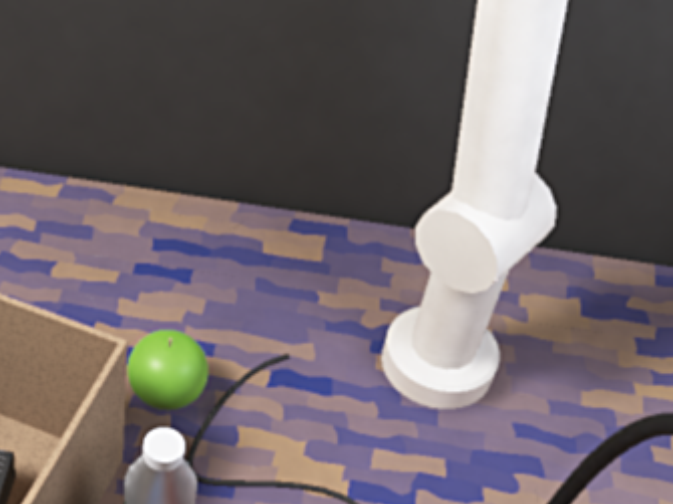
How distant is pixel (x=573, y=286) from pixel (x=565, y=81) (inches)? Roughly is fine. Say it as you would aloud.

nine inches

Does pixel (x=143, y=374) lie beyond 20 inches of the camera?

yes

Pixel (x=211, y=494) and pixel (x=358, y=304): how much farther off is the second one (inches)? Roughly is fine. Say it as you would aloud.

seven inches

